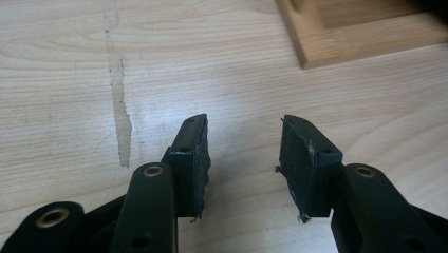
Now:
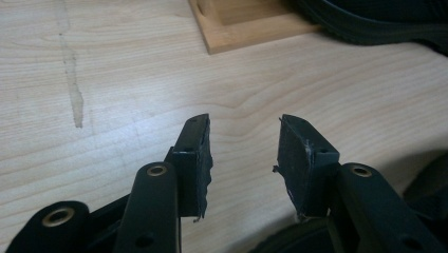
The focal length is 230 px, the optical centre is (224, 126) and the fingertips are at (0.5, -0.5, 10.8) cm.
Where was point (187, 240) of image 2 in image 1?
out of view
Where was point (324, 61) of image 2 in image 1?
out of view
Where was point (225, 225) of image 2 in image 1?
out of view
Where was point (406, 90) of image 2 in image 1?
out of view
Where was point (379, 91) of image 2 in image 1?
out of view
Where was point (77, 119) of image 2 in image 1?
[123, 153]
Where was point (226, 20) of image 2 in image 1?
[329, 20]
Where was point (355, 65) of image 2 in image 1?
out of view
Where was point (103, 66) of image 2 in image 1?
[158, 79]
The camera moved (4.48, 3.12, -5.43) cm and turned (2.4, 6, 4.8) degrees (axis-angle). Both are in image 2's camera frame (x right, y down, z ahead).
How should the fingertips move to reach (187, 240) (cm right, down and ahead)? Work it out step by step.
In image 1: out of view, so can't triangulate
Estimated depth ≈ 15.2 cm
Right of the camera = (x − centre x) × depth ÷ focal length = (187 − 224) × 15.2 ÷ 230 = -2.4 cm
Down from the camera = (y − centre y) × depth ÷ focal length = (240 − 126) × 15.2 ÷ 230 = 7.5 cm
Offset = (right, down, depth) − fingertips = (-2.4, 7.5, 15.2) − (0.5, -0.5, 10.8) = (-2.9, 8.0, 4.4) cm
If I closed now, would that point be between the fingertips? no
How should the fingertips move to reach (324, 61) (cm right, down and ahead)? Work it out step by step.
In image 1: out of view, so can't triangulate
Estimated depth ≈ 21.9 cm
Right of the camera ≈ 9.7 cm
Down from the camera ≈ -6.3 cm
Offset = (right, down, depth) − fingertips = (9.7, -6.3, 21.9) − (0.5, -0.5, 10.8) = (9.2, -5.8, 11.1) cm
If I closed now, would that point be between the fingertips? no
